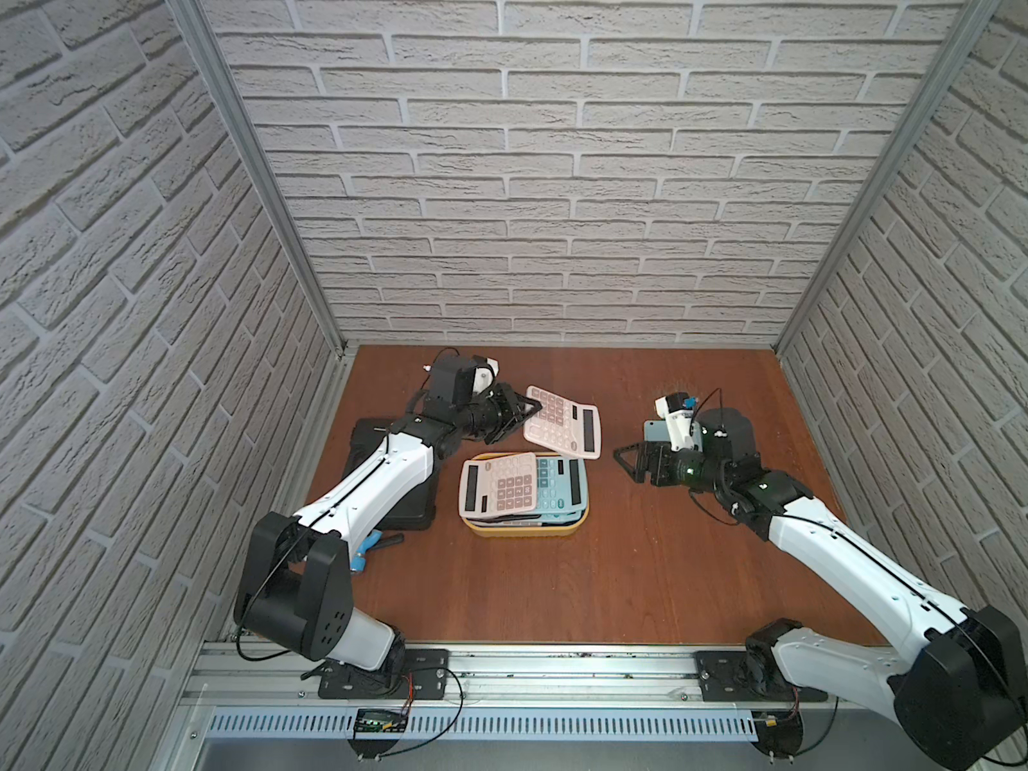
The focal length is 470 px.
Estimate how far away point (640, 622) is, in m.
0.810
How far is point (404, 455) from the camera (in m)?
0.571
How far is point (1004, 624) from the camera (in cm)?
41.4
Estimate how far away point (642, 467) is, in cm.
71.4
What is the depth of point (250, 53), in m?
0.761
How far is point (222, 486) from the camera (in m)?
0.812
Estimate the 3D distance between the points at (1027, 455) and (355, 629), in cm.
91.3
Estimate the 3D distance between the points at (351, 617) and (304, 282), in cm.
84.0
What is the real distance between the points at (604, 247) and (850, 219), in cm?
50.5
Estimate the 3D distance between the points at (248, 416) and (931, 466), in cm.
122.8
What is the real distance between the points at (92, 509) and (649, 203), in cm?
102.7
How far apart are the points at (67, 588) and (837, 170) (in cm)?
136.6
